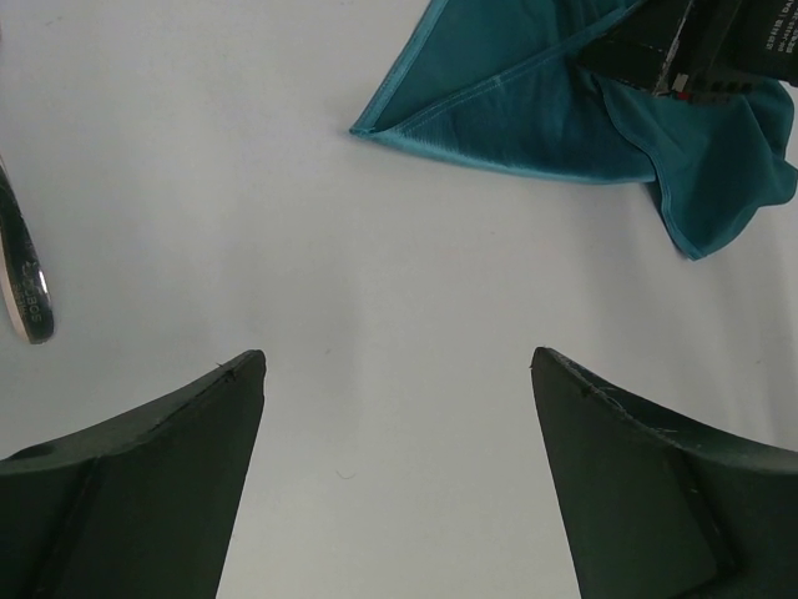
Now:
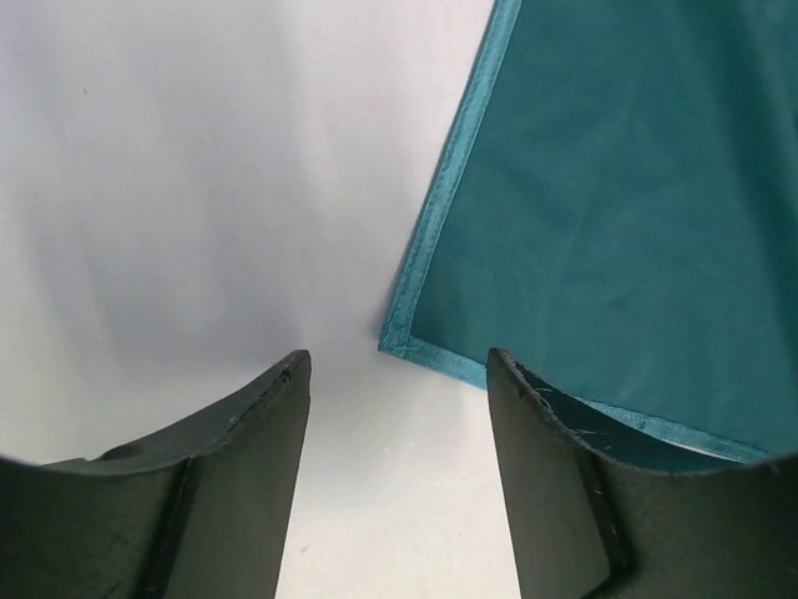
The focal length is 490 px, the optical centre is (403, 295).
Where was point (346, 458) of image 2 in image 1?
[358, 291]
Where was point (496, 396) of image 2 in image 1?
on the gripper
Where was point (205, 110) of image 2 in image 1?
[287, 76]
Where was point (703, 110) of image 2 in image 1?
[549, 120]
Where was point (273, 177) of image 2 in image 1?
[321, 116]
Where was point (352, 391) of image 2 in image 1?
[362, 247]
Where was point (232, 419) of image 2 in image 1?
on the gripper
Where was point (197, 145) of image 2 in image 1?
[282, 93]
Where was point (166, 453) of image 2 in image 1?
on the gripper
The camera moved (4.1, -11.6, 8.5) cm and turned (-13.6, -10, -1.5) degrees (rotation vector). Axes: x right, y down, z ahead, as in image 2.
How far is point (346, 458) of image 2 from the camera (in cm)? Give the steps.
In image 1: (358, 291)
Lens distortion: small
Corrected for the turn = (358, 291) rotated by (13.6, 10, 1.5) degrees = (446, 172)
Shift in y = 172 − 458 = -286 px
Pixels from centre = 172 − 295 = -123 px
Depth = (focal length × move down − pixels from centre × move ahead) ÷ shift = (490 × (-11.6) − (-123) × 8.5) ÷ (-286) = (-5684 − (-1045.5)) ÷ (-286) = -4638.5 ÷ (-286) = 16.2 cm
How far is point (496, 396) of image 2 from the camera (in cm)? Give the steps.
In image 1: it moves with the camera, so can't triangulate
Estimated depth ≈ 13.5 cm
